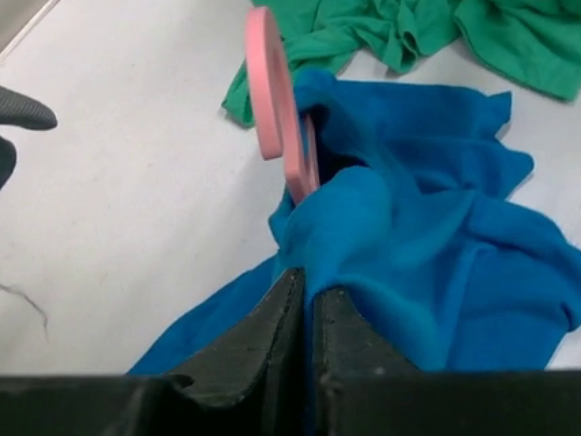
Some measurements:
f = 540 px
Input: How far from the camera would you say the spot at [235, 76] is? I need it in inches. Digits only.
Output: 19.6
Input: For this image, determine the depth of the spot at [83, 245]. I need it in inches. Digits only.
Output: 18.8
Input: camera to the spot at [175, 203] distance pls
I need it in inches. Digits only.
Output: 18.7
